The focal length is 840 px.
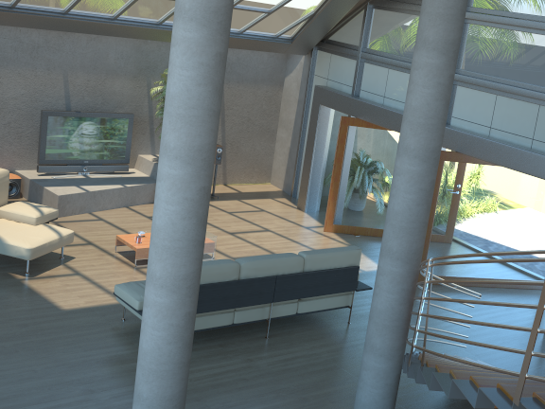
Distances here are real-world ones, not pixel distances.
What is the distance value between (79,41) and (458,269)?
23.4 feet

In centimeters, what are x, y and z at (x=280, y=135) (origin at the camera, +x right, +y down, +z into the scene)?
(17, -137, 1679)

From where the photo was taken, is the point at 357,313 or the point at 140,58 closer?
the point at 357,313

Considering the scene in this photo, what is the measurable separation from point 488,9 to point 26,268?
22.9ft

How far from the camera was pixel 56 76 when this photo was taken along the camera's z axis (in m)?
13.9

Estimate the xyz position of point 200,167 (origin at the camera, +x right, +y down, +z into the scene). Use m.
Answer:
(-0.49, -0.25, 5.76)

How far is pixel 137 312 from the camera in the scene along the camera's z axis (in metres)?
8.64

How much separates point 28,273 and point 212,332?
258 centimetres

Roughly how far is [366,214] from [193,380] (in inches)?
256

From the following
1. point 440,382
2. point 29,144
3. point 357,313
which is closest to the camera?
point 440,382

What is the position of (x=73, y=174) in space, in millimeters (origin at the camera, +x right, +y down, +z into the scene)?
(-3262, -493, 14160)

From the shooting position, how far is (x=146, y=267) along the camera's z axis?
1126cm

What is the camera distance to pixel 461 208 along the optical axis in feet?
38.9

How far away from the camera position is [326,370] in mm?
8811

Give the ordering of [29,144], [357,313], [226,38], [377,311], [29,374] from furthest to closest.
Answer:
[29,144] > [357,313] > [29,374] > [377,311] > [226,38]

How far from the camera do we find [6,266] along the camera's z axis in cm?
1066

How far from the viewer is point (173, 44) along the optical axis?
18.4 feet

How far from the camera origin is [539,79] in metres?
10.7

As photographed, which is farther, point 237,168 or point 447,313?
point 237,168

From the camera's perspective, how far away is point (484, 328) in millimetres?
10603

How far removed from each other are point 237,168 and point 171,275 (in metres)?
10.7

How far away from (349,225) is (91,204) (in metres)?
4.20

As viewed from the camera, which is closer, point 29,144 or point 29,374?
point 29,374
